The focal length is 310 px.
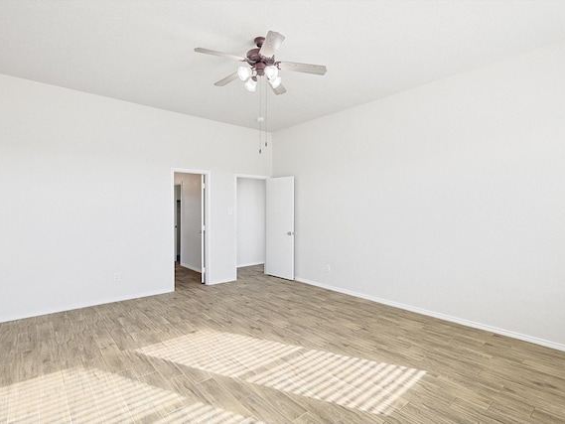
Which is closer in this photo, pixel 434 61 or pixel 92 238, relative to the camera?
pixel 434 61

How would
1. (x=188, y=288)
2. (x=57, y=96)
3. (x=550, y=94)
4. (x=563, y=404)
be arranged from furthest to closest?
1. (x=188, y=288)
2. (x=57, y=96)
3. (x=550, y=94)
4. (x=563, y=404)

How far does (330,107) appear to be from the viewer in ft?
16.6

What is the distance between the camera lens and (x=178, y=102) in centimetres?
482

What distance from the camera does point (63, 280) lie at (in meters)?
4.24

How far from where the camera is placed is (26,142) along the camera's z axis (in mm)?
3984

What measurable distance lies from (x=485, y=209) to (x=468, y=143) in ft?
2.69

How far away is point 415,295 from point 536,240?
5.16ft

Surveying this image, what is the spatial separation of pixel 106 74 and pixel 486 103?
15.1 feet

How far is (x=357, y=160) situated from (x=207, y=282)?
349 centimetres

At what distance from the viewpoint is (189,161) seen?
18.0ft

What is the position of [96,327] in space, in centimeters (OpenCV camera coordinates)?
(-224, 139, 368)

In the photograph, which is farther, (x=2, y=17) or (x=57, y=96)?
(x=57, y=96)

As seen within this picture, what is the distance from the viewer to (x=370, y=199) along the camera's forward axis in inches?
190

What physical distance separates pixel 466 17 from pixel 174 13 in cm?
253

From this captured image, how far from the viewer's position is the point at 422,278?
4205mm

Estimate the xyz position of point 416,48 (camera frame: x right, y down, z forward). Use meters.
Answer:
(1.39, -1.70, 3.18)

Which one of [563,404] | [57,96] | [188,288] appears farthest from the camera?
[188,288]

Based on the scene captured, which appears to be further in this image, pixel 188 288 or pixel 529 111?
pixel 188 288

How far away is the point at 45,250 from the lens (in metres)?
4.10

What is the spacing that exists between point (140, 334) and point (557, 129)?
497 cm

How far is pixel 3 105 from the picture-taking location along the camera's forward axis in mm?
3834

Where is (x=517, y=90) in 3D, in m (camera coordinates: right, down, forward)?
(2.58, -1.33, 3.37)
